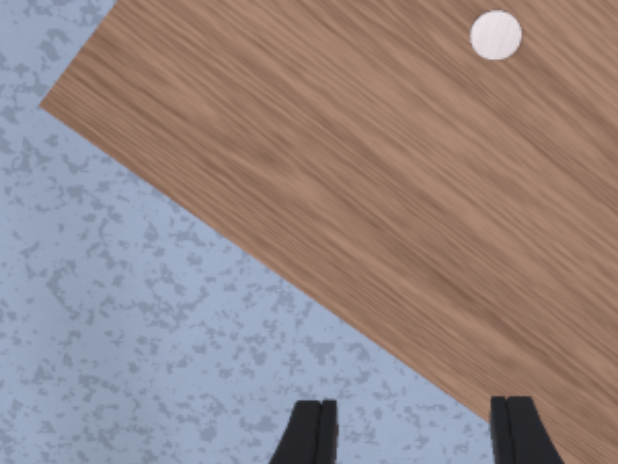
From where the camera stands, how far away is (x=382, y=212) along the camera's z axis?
0.397 m

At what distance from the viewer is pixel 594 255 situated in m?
0.398

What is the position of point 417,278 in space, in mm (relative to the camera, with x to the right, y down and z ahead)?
(48, 20, 411)

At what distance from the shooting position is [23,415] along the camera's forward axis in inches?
18.29

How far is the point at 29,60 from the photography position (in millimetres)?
379

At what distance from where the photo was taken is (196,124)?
385 millimetres

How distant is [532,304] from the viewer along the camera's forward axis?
413mm

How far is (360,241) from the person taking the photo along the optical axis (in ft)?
1.328

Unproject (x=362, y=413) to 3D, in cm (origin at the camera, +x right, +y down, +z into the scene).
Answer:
(2.6, 8.5, 44.9)

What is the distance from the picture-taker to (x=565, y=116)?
1.210 ft

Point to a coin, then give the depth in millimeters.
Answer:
(495,33), 353 millimeters
